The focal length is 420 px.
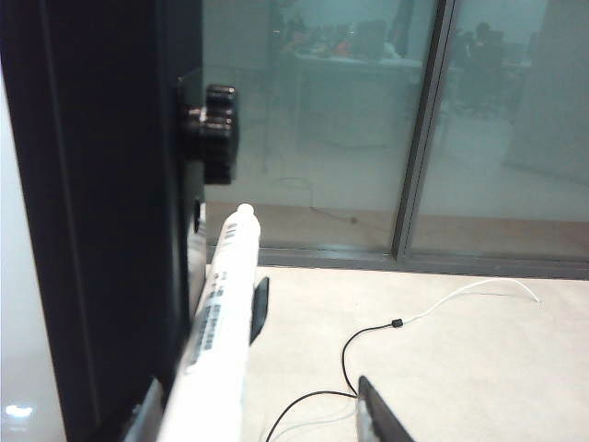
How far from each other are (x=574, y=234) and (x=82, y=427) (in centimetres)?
210.0

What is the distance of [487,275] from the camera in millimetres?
1846

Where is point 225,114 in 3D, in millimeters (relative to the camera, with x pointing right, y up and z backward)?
(-16, 22, -89)

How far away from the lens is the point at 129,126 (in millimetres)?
79

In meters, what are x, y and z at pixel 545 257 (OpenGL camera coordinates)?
(1.079, -0.166, -1.850)

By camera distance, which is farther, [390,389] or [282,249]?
[282,249]

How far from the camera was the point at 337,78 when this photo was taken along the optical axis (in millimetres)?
1470

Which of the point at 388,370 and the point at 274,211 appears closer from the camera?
the point at 388,370

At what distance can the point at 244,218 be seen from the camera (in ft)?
0.534

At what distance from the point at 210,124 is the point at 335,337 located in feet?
4.576

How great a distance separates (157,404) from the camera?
0.094 meters

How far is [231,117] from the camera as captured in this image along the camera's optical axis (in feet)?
0.295

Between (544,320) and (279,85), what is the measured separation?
4.373 feet

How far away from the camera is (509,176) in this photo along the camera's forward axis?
5.460 feet

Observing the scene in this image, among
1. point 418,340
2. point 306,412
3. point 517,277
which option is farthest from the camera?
point 517,277

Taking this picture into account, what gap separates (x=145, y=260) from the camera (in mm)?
91

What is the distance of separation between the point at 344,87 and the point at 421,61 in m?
0.277

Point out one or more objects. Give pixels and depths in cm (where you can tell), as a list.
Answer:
- marker pen (221, 314): 10.7 cm
- thin cable (363, 331)
- round black knob (210, 133): 8.8 cm
